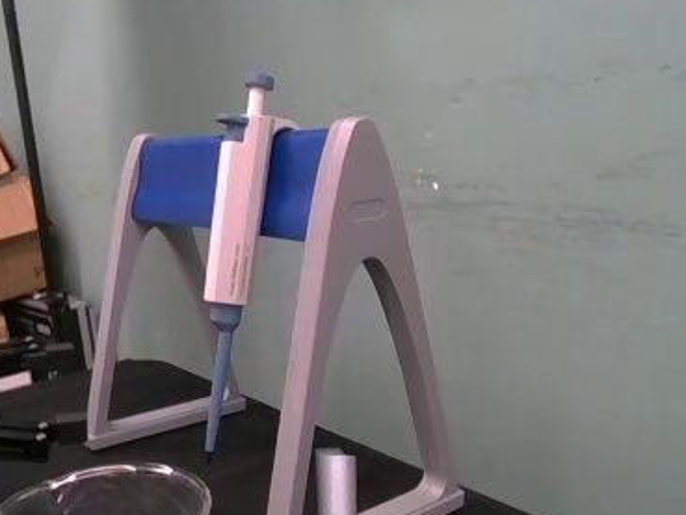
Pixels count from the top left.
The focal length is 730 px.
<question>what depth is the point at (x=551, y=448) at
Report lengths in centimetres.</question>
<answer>80.5 centimetres.</answer>
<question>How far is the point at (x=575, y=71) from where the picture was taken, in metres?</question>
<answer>0.725 metres.</answer>
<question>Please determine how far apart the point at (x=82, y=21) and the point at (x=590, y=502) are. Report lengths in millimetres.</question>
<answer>1320 millimetres.</answer>
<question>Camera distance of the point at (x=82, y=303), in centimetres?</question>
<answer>168.1 centimetres.</answer>
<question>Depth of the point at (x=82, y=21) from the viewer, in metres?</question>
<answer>1.519 metres.</answer>
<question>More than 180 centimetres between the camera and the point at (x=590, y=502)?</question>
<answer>No.</answer>
